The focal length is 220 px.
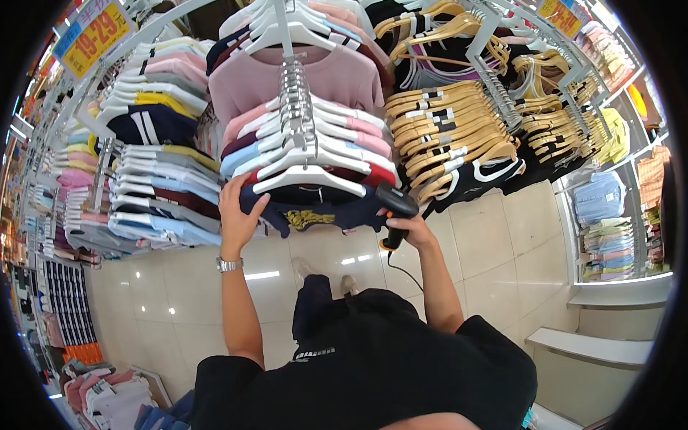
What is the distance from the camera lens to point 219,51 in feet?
1.204

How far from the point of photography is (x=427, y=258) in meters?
0.475

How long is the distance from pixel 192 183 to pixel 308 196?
0.340m

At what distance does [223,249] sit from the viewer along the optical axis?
0.398 meters

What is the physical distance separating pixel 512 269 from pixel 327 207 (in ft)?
5.546

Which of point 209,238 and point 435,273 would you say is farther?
point 209,238

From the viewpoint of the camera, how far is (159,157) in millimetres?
455

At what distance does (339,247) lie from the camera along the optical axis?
1.367 m

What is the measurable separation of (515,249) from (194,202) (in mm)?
2053

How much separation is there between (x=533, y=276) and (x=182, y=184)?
7.505ft

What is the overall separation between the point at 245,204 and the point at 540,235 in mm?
2138

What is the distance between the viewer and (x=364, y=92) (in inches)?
19.23

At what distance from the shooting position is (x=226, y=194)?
0.414 meters

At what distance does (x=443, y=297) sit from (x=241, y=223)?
462mm

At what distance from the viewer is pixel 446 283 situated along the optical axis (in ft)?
1.489

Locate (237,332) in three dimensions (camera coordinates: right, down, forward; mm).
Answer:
(-216, 240, 370)

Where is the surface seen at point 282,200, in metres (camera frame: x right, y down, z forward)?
(-0.171, -0.040, 0.603)

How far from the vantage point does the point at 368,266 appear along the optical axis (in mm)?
1509

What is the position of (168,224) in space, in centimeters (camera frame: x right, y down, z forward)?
(-45.8, 2.6, 44.7)
